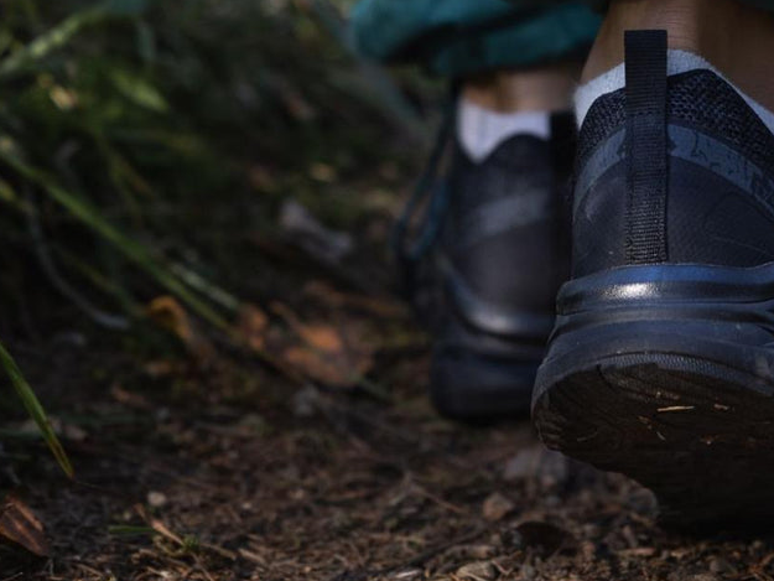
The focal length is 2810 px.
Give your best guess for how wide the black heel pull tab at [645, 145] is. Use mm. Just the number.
14
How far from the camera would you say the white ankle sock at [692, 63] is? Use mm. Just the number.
977
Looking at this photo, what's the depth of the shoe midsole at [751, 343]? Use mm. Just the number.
928
